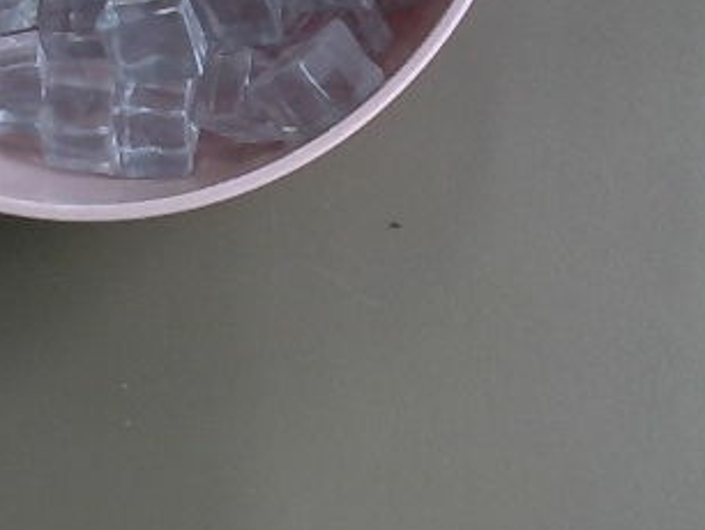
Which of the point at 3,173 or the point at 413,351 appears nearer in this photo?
the point at 3,173

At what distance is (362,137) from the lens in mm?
333

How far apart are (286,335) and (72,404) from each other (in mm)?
71

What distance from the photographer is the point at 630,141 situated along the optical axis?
331 millimetres

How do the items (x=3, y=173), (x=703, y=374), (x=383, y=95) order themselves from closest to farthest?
1. (x=383, y=95)
2. (x=3, y=173)
3. (x=703, y=374)

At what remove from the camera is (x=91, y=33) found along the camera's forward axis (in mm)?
283

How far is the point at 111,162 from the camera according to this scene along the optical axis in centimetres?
28.7

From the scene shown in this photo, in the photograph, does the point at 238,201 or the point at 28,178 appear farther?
the point at 238,201

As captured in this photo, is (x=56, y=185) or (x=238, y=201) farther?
(x=238, y=201)

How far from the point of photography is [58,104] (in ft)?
0.935

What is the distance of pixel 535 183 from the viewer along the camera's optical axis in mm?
331

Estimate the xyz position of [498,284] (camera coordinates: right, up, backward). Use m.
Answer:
(0.045, -0.006, -0.331)

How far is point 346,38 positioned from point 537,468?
147 mm

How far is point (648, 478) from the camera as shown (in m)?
0.328

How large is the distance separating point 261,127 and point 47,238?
9.7 cm

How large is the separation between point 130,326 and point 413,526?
10.8 centimetres

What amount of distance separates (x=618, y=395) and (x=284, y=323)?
0.106m

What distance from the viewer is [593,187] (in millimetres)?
331

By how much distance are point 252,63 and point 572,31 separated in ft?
0.367

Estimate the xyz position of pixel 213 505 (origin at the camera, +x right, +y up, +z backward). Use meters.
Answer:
(-0.044, -0.075, -0.330)

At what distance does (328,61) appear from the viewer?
10.48 inches

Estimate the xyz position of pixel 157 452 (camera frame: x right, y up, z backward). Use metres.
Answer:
(-0.061, -0.059, -0.331)

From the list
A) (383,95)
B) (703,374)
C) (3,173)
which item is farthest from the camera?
(703,374)
